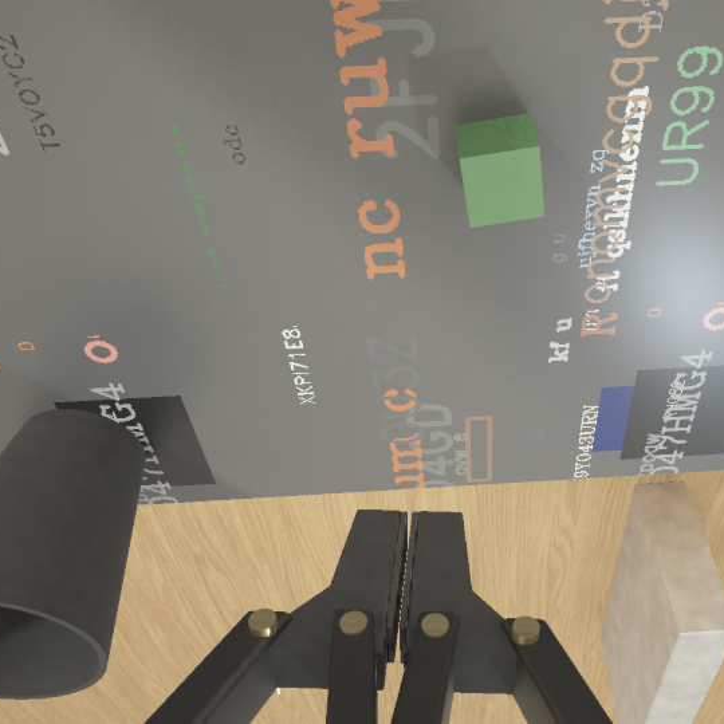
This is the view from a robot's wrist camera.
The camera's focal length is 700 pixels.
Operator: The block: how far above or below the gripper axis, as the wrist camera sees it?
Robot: 4.0 cm up
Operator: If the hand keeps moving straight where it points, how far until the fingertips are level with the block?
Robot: 13.4 cm
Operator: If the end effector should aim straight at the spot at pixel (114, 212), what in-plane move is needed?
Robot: 12.8 cm to the left; 1.8 cm up
